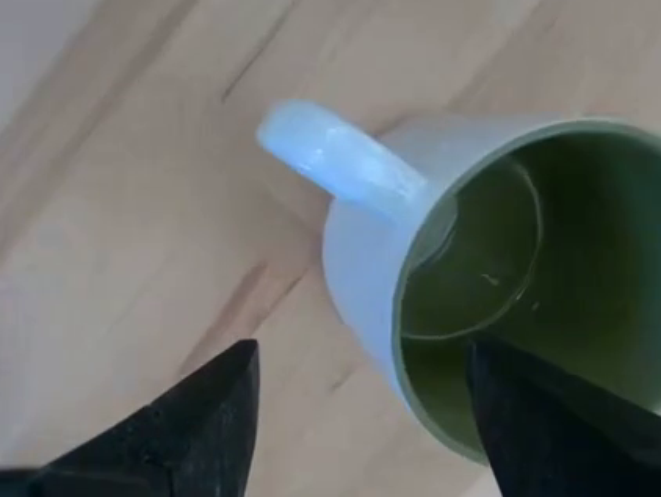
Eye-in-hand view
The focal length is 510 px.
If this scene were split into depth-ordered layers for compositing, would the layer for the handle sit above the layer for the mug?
yes
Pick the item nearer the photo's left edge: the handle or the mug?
the handle
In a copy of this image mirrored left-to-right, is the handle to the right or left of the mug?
right
